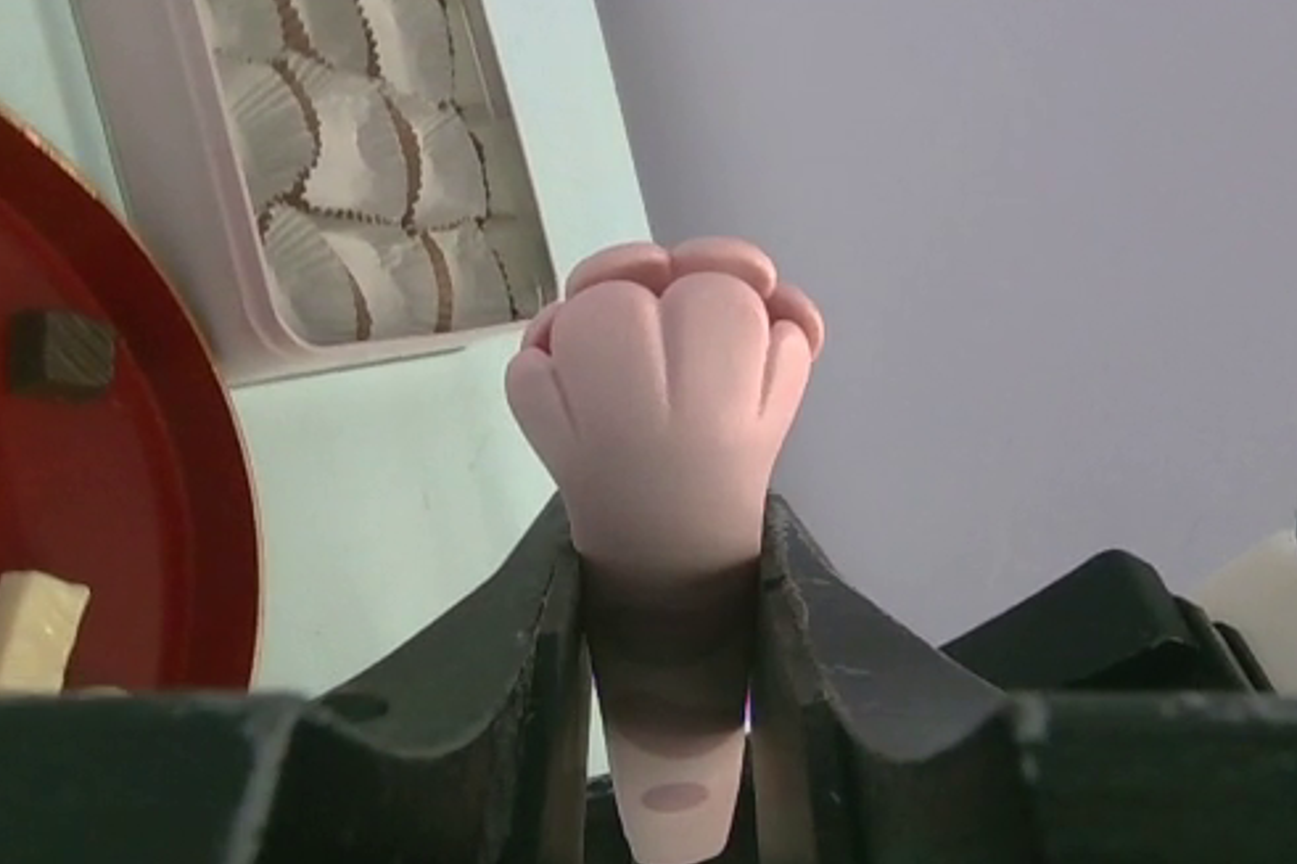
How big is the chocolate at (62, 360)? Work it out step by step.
Actual span: about 2.7 cm
Opposite edges: (62, 310), (62, 397)
Apparent span = 397 - 310 = 87 px
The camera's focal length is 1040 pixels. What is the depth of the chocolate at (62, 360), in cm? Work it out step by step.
Depth = focal length * actual span / apparent span = 1040 * 2.7 / 87 = 32.3 cm
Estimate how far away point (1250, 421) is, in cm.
67.0
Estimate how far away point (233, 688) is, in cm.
33.9
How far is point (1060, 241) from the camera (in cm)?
70.8
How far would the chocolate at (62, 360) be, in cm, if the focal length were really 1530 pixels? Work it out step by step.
Depth = focal length * actual span / apparent span = 1530 * 2.7 / 87 = 47.5 cm
